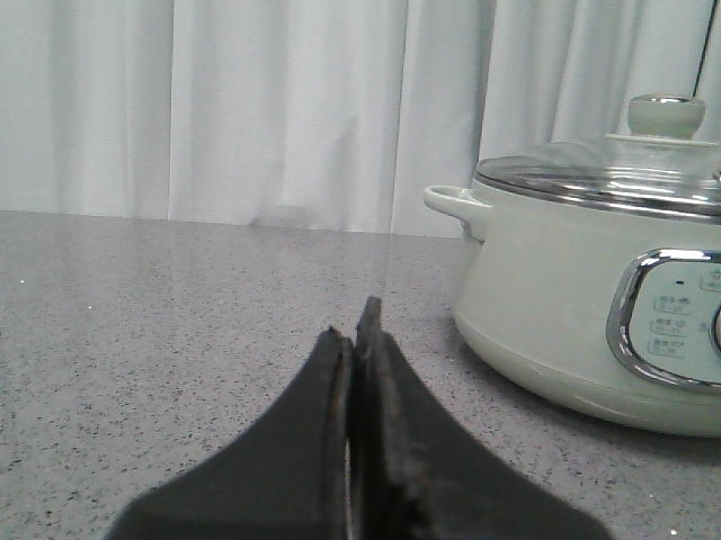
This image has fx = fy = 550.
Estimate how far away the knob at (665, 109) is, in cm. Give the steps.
Real size ≈ 2.6 cm
Edges: (664, 136), (667, 94)
Size in the image = √((667 - 664)² + (136 - 94)²) = 42 px
Distance = focal length × real size / size in the image = 550 × 2.6 / 42 = 34.0 cm
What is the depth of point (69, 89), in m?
0.74
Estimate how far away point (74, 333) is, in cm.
41.1
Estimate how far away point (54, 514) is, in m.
0.23
